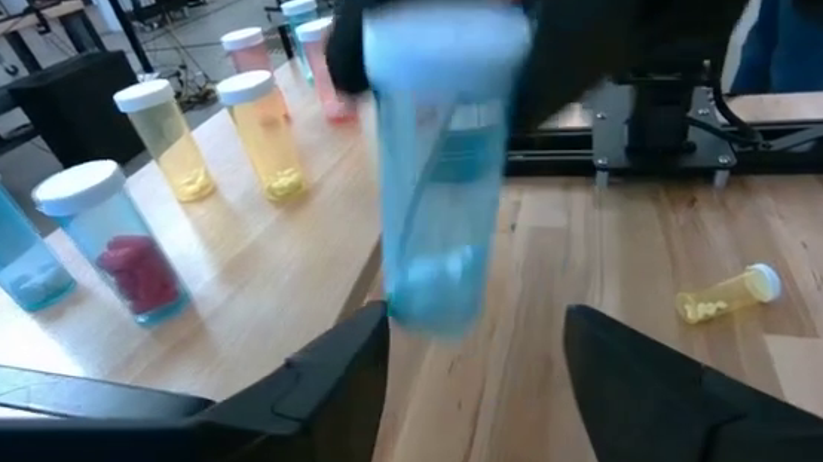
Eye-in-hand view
With the yellow medicine bottle at (250, 92) and the white cap at (80, 186) compared, the object at the greater distance from the fingertips is the yellow medicine bottle.
With respect to the blue bottle at (444, 40), the yellow medicine bottle at (250, 92) is positioned to the left in the frame.
the yellow medicine bottle at (250, 92) is the destination; in depth from the camera, the blue bottle at (444, 40) goes farther
